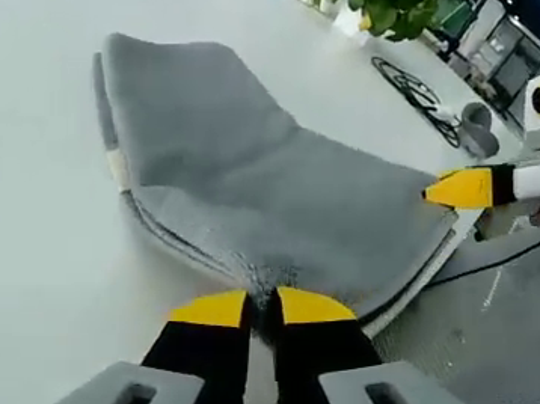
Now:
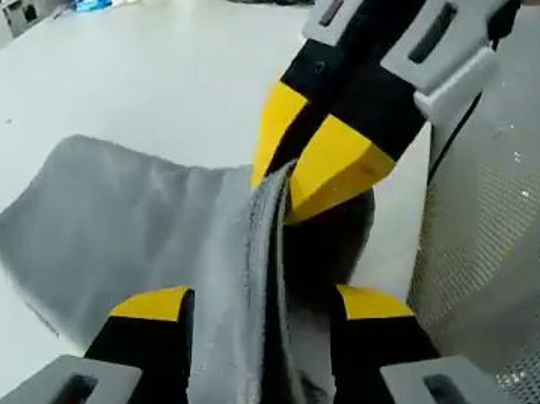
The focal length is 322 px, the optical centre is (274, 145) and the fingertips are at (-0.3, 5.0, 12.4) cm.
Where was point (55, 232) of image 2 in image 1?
[171, 88]
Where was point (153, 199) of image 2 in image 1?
[265, 133]
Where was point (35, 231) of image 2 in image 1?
[154, 74]
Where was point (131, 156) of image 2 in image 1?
[266, 96]
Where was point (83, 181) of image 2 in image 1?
[222, 80]
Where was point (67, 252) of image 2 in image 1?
[172, 108]
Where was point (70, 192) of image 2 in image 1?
[205, 76]
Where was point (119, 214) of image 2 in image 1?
[235, 122]
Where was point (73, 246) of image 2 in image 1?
[180, 108]
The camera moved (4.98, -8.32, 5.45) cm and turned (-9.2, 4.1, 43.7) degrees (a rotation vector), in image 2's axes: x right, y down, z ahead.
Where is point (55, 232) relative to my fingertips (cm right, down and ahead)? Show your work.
Match in image 1: (171, 88)
Lens distortion: too large to triangulate
Estimated depth ≈ 23.1 cm
Right of the camera ≈ -19.6 cm
Down from the camera ≈ 7.8 cm
Offset = (right, down, depth) - fingertips = (-19.6, 7.8, 23.1) - (-0.3, 5.0, 12.4) = (-19.3, 2.8, 10.7) cm
Between the fingers? no
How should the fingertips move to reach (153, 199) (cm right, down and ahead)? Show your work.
Match in image 1: (265, 133)
Lens distortion: small
Corrected for the turn = (265, 133) rotated by (9.2, -4.1, -43.7) degrees = (219, 104)
Shift in y = 104 - 199 = -95 px
Pixels from centre = 104 - 145 = -41 px
Depth = (focal length · move down - pixels from centre · move ahead) / shift = (322 · (-8.32) - (-41) · 5.45) / (-95) = (-2679.04 - (-223.45)) / (-95) = -2455.59 / (-95) = 25.8 cm
Right of the camera ≈ -10.4 cm
Down from the camera ≈ 4.6 cm
Offset = (right, down, depth) - fingertips = (-10.4, 4.6, 25.8) - (-0.3, 5.0, 12.4) = (-10.1, -0.4, 13.4) cm
Between the fingers? no
